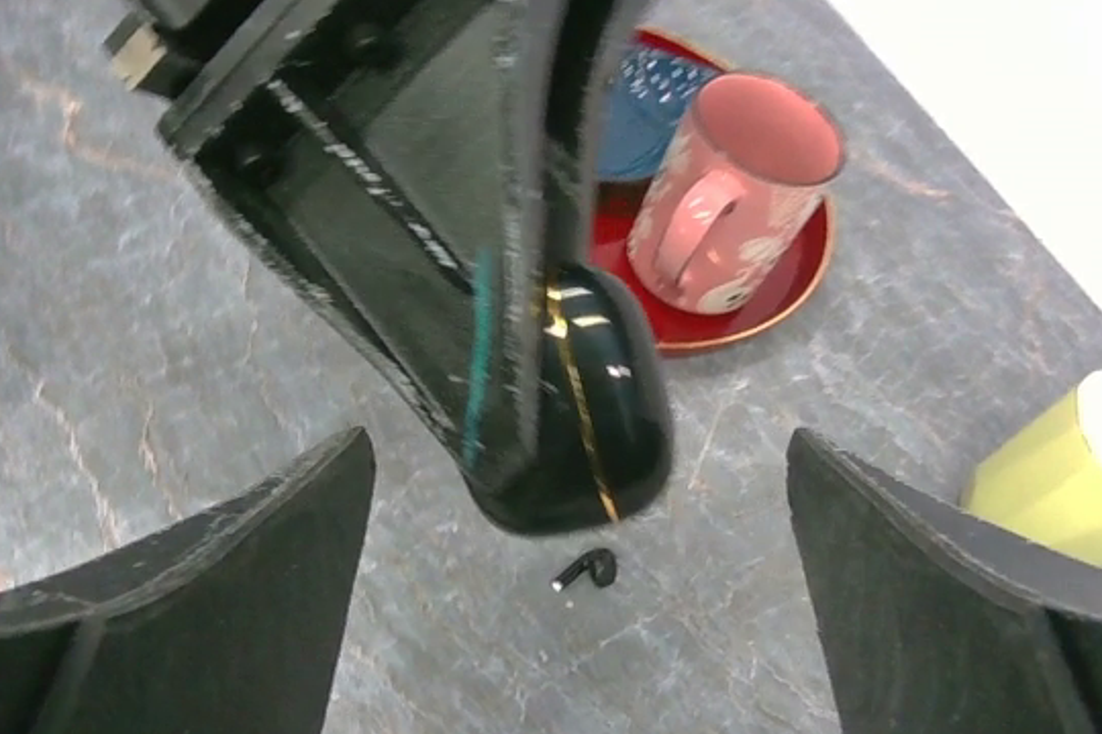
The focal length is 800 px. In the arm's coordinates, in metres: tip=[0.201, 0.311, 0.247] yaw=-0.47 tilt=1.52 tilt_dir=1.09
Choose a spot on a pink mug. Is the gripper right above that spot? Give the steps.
Pink mug: at (754, 153)
Spot straight below the gripper: (579, 449)
Gap right in the picture ≈ 0.116 m
Gap up in the picture ≈ 0.240 m
Picture right, in the arm's axes = (cos(yaw), sin(yaw)) = (cos(-0.47), sin(-0.47)) = (0.892, -0.453)
Picture up, in the arm's axes = (-sin(yaw), cos(yaw)) = (0.453, 0.892)
Move = gap right * picture right + gap up * picture up = 0.116 * (0.892, -0.453) + 0.240 * (0.453, 0.892) = (0.212, 0.162) m
Target = tip + move = (0.201, 0.311) + (0.212, 0.162) = (0.413, 0.473) m
Length of the move = sqrt(0.212^2 + 0.162^2) = 0.267 m
Lined up (within 0.02 m)? 0.267 >= 0.02, so no
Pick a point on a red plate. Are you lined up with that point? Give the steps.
Red plate: at (682, 331)
Spot straight below the gripper: (579, 449)
Gap right in the picture ≈ 0.119 m
Gap up in the picture ≈ 0.214 m
Picture right, in the arm's axes = (cos(yaw), sin(yaw)) = (cos(-0.47), sin(-0.47)) = (0.892, -0.453)
Picture up, in the arm's axes = (-sin(yaw), cos(yaw)) = (0.453, 0.892)
Move = gap right * picture right + gap up * picture up = 0.119 * (0.892, -0.453) + 0.214 * (0.453, 0.892) = (0.203, 0.137) m
Target = tip + move = (0.201, 0.311) + (0.203, 0.137) = (0.404, 0.448) m
Length of the move = sqrt(0.203^2 + 0.137^2) = 0.245 m
Lined up (within 0.02 m)? 0.245 >= 0.02, so no
